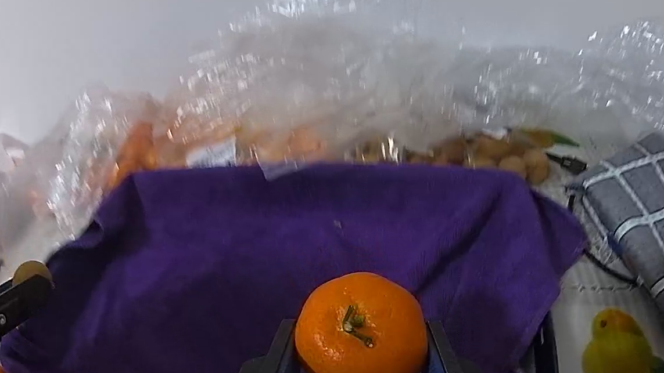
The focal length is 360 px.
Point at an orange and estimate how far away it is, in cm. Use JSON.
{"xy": [361, 340], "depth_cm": 9.5}
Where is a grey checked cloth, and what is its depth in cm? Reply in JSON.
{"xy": [632, 196], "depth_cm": 18.3}
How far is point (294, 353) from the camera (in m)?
0.101
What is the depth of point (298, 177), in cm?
24.2
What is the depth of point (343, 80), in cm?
25.6
